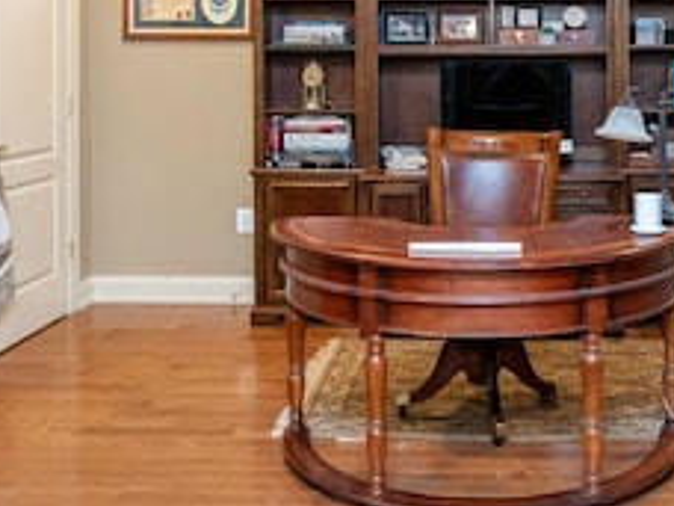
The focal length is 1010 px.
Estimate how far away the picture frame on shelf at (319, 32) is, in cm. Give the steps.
Endpoints: (280, 32), (349, 32)
Physical size: about 34.7 cm
Size in pixels = 349 - 280 = 69 px
Depth = focal length * physical size / size in pixels = 1010 * 34.7 / 69 = 507.9 cm
